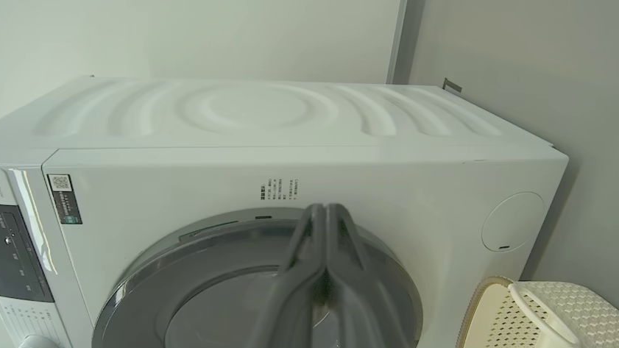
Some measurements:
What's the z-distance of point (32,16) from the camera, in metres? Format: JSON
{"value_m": 0.835}
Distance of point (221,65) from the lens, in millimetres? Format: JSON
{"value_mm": 931}
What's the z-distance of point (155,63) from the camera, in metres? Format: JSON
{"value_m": 0.913}
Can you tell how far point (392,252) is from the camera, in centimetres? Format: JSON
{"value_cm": 48.7}
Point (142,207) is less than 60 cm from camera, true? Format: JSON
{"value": true}
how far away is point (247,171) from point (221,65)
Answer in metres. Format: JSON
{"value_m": 0.584}
